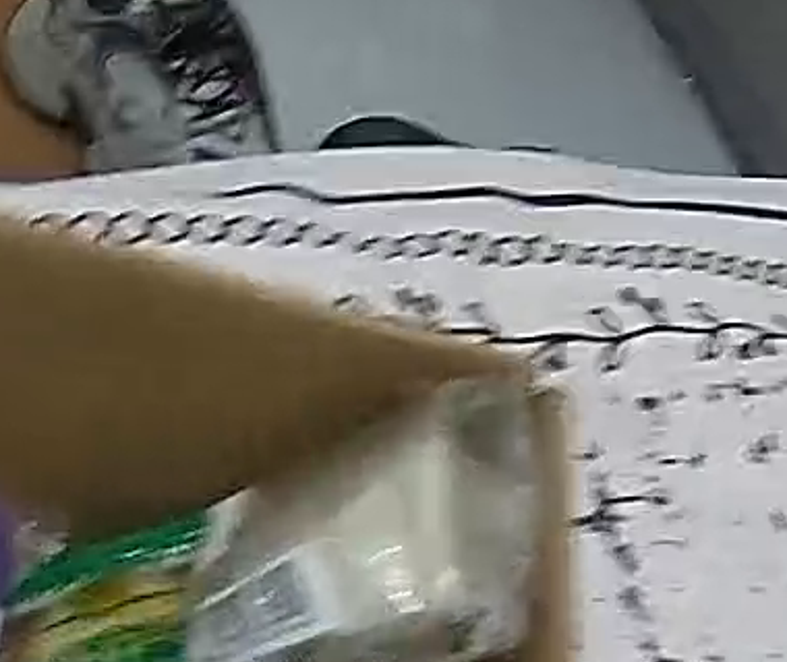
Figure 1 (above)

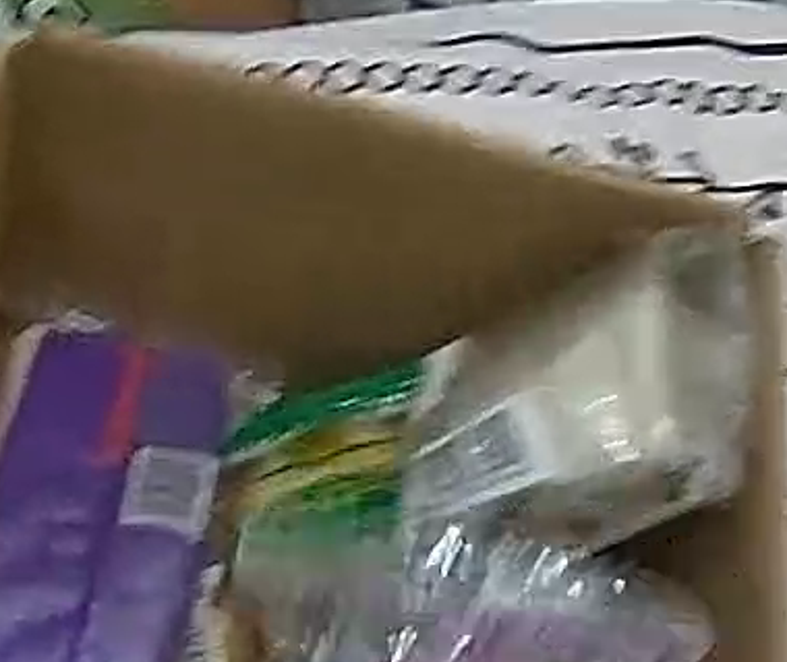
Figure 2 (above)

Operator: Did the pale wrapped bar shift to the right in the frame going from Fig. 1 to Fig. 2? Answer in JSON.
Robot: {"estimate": "yes"}
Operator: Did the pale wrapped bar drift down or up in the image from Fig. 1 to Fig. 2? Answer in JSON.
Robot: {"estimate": "up"}
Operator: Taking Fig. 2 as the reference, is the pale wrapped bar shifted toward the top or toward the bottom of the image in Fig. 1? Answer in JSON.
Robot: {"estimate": "toward the bottom"}
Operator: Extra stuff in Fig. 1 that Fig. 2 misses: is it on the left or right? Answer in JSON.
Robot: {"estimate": "right"}
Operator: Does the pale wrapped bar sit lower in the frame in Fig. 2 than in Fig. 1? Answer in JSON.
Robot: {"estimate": "no"}
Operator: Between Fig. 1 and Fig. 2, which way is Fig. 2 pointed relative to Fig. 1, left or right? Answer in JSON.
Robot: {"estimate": "left"}
